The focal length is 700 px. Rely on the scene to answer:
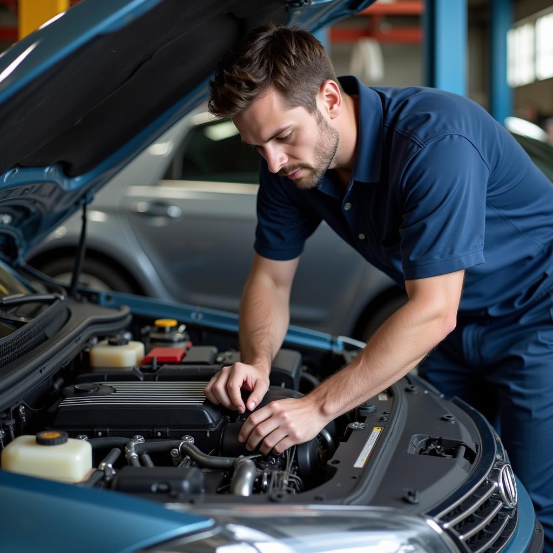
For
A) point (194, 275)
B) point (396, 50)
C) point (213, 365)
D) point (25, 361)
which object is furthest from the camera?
point (396, 50)

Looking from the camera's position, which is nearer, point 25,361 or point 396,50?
point 25,361

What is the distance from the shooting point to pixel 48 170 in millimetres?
1837

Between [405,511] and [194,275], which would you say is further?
[194,275]

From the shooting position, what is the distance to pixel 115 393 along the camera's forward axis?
1578mm

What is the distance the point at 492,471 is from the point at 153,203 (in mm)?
2694

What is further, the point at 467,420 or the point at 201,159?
the point at 201,159

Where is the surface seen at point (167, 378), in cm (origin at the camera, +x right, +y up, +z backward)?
(-27, -25, -175)

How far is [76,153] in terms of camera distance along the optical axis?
190 centimetres

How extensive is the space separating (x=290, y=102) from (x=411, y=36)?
1433cm

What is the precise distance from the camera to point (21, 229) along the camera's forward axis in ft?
6.93

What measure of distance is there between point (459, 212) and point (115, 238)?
2627mm

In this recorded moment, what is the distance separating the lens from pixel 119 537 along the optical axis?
1013mm

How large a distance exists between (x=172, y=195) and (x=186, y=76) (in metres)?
1.89

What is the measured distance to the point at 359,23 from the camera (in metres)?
15.1

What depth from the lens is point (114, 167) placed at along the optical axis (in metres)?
2.09

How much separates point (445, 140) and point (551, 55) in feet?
43.4

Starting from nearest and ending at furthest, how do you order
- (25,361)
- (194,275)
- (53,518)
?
(53,518)
(25,361)
(194,275)

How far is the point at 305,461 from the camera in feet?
4.66

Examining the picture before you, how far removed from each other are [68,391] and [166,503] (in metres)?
0.57

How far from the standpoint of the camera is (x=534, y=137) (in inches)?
138

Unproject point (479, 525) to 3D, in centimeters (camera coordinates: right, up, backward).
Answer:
(36, -45, -125)

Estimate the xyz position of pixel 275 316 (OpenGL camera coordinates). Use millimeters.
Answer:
(-2, -113, -1989)
